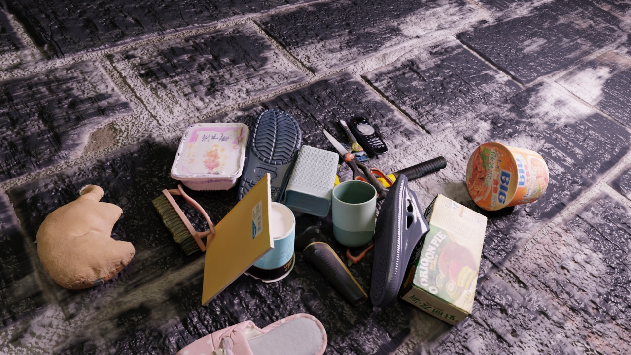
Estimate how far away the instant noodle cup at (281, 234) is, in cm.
79.7
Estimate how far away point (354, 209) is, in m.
0.830
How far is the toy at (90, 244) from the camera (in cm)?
77.5
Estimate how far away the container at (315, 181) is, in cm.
90.8
